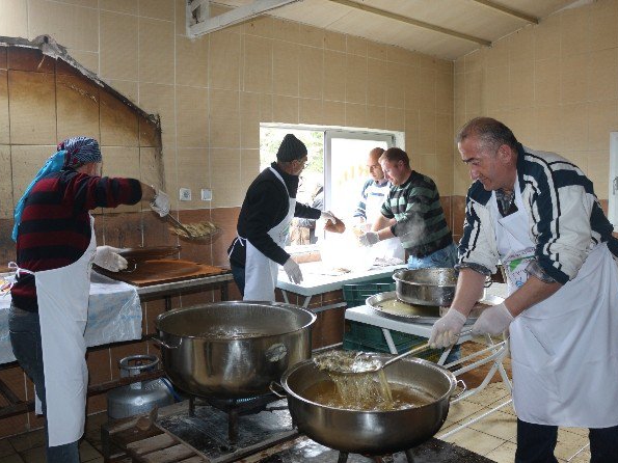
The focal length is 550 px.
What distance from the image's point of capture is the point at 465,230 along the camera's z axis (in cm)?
236

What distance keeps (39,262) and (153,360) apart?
1.47 meters

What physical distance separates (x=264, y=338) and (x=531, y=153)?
3.99 ft

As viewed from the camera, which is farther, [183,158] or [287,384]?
[183,158]

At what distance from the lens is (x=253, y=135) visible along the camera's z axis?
458 cm

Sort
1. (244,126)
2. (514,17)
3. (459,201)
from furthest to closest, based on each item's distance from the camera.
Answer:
(459,201)
(514,17)
(244,126)

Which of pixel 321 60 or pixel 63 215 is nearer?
pixel 63 215

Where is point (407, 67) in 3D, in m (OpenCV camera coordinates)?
(1.05, -1.74, 5.89)

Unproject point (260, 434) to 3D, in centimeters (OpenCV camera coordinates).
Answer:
(-16, 65, 177)

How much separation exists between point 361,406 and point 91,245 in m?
1.67

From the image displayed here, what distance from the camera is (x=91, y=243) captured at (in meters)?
2.67

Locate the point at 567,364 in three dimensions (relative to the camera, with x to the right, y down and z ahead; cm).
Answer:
(101, 52, 215)

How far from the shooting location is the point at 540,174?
200 cm

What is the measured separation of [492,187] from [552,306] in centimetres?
52

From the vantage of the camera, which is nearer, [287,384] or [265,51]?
[287,384]

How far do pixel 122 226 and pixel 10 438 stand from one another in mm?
1521

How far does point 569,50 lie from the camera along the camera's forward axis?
542cm

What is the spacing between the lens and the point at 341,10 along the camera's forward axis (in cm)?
473

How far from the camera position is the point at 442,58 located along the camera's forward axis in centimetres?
626

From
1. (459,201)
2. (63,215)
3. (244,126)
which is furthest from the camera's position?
(459,201)

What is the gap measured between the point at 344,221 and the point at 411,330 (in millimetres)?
2772

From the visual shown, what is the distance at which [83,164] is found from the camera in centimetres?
264

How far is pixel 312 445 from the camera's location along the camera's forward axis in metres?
1.64
